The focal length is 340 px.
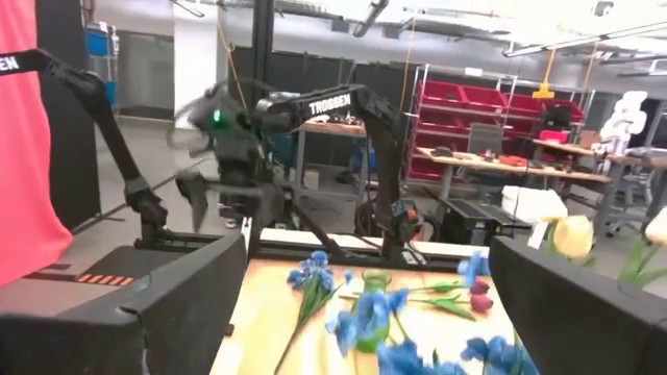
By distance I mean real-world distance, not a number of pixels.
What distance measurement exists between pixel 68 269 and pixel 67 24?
163.7 centimetres

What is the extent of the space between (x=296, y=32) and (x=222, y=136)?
489.1 centimetres

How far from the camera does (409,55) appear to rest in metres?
4.828

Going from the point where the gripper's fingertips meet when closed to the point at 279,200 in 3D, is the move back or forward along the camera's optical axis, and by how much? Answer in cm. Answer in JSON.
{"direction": "forward", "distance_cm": 40.4}

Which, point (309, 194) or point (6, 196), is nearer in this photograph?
point (6, 196)

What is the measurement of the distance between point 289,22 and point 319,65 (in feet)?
2.569

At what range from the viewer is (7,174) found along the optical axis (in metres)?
1.874

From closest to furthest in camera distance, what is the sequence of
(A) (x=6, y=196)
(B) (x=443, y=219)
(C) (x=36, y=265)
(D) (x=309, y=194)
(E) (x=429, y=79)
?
1. (A) (x=6, y=196)
2. (C) (x=36, y=265)
3. (B) (x=443, y=219)
4. (D) (x=309, y=194)
5. (E) (x=429, y=79)

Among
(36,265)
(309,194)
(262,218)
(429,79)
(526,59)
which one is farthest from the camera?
(526,59)

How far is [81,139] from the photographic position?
2.550 meters

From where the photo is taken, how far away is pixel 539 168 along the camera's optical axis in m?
3.405

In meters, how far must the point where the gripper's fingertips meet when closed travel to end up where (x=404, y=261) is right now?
0.794

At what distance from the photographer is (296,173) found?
297.9 cm

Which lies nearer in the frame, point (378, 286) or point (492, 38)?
point (378, 286)

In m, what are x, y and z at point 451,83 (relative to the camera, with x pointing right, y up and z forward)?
(1.482, 1.339, 4.264)

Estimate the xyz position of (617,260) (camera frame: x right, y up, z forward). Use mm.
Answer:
(2702, -688, 3186)

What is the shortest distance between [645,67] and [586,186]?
97.49 inches

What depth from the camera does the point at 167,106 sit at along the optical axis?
5077 mm

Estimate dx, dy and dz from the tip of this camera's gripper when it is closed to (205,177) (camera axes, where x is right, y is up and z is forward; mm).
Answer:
(-205, 36, 396)

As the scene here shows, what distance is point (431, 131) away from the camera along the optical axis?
4.158m

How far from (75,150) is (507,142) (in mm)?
4385

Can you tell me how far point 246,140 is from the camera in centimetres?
49.8

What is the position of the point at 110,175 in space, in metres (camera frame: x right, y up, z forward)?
(-2.558, 0.155, 3.807)

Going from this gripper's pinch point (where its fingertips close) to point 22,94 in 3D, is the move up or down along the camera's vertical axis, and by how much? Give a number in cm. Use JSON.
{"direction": "up", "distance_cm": 57.0}

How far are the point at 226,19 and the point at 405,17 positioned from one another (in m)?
2.659

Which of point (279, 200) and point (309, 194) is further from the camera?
point (309, 194)

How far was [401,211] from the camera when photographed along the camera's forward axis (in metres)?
0.831
